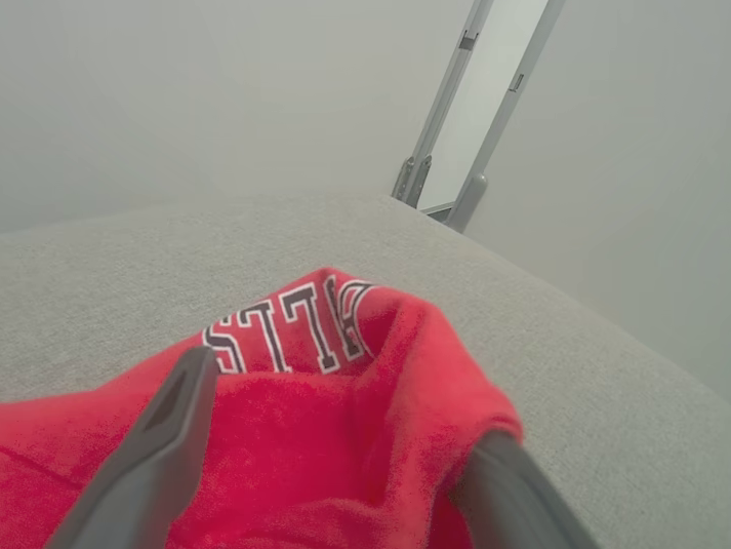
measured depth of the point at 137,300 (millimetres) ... 261
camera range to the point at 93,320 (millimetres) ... 236
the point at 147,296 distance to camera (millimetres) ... 266
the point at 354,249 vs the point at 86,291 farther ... point at 354,249
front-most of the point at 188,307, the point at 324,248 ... point at 188,307
